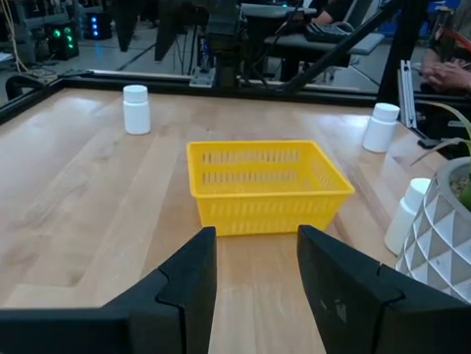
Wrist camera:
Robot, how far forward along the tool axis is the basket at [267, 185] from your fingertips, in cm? about 26.8 cm
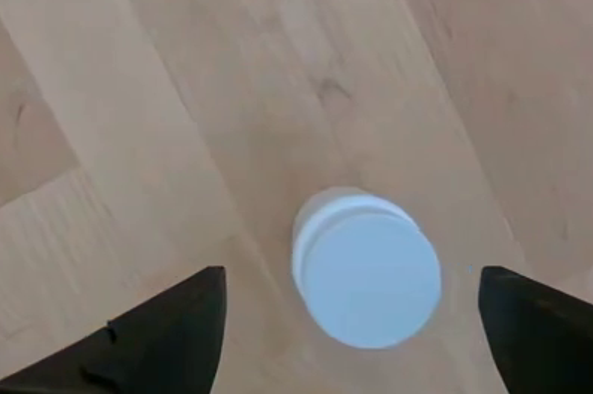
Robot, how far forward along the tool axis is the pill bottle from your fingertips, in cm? about 0.9 cm
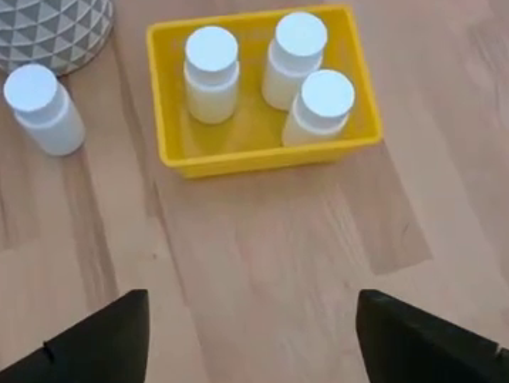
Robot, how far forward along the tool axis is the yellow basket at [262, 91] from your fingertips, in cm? about 29.5 cm
